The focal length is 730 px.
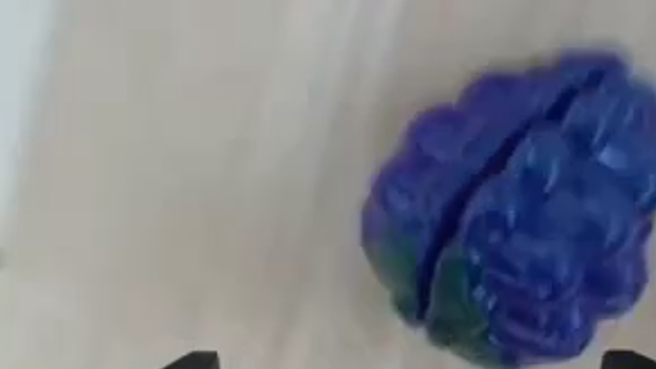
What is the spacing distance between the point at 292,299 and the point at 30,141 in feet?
0.216

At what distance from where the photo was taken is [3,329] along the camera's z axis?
0.537ft

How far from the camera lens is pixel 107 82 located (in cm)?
15.8

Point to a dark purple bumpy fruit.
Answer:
(525, 211)

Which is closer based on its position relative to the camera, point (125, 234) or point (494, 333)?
point (494, 333)

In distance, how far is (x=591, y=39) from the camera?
5.94 inches

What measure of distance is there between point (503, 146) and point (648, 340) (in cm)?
6.7

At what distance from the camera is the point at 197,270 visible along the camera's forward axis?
160 mm

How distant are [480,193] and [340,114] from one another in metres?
0.048

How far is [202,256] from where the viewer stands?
15.9 cm

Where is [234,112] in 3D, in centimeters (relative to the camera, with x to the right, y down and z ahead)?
(-2.0, -1.5, 15.7)

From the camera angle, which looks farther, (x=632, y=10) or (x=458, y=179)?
(x=632, y=10)

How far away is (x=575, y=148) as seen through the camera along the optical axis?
11.8 cm

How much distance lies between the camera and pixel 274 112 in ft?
0.513

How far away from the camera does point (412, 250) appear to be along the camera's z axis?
119 mm

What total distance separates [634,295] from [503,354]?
25 millimetres

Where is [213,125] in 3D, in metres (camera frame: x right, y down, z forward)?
(-0.024, -0.012, 0.157)
